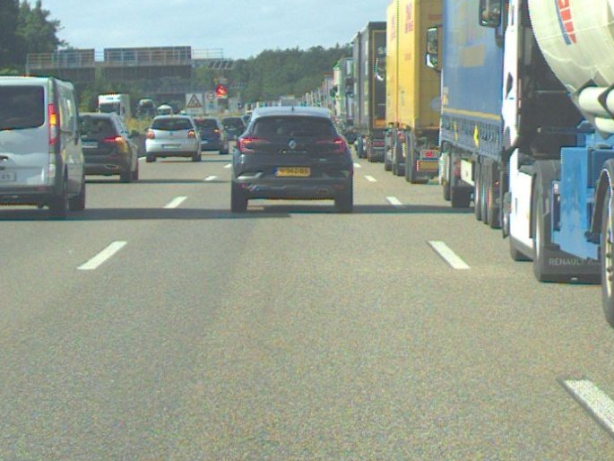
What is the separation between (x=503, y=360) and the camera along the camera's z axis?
18.6 meters

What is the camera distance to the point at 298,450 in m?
13.7

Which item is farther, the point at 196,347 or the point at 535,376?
the point at 196,347

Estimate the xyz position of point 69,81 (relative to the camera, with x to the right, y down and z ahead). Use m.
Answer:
(-3.18, -1.99, 41.19)

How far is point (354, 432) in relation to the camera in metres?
14.5

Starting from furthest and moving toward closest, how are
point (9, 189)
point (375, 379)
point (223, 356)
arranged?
1. point (9, 189)
2. point (223, 356)
3. point (375, 379)

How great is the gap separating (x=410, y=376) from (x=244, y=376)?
96cm

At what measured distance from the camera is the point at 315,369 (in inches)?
710

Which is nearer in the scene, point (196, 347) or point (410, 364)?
point (410, 364)

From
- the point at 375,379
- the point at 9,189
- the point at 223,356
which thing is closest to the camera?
the point at 375,379

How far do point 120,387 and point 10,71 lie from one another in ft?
80.7

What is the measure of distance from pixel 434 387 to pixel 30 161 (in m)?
24.5

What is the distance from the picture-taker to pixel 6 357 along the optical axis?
18.8 meters

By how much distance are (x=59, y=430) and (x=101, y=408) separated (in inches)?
43.3

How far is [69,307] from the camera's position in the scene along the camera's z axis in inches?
925

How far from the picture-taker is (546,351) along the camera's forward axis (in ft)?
63.0

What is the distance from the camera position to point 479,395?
53.5 feet

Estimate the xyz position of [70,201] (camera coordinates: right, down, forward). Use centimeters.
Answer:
(-322, -39, 4185)

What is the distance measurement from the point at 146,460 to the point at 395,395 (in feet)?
10.7

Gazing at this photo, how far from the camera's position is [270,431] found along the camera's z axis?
1453 cm

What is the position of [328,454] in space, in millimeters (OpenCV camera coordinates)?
(97, 977, 13571)

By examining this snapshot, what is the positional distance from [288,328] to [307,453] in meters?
7.63
